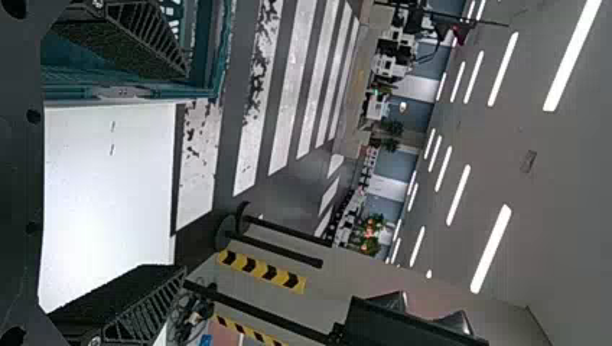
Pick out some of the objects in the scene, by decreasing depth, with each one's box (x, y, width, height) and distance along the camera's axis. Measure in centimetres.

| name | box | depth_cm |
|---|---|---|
| green potted plant | [381, 138, 19, 15] | 1416.8 |
| green potted plant | [381, 118, 23, 19] | 1400.0 |
| green potted plant | [361, 236, 20, 21] | 1099.6 |
| black office chair | [395, 46, 21, 20] | 894.0 |
| black office chair | [403, 9, 21, 26] | 880.7 |
| black office chair | [391, 10, 13, 17] | 795.9 |
| black stanchion post | [237, 202, 95, 46] | 297.7 |
| black stanchion post | [225, 231, 98, 37] | 243.2 |
| black stanchion post | [183, 280, 149, 65] | 179.6 |
| teal plastic crate | [42, 0, 190, 101] | 32.9 |

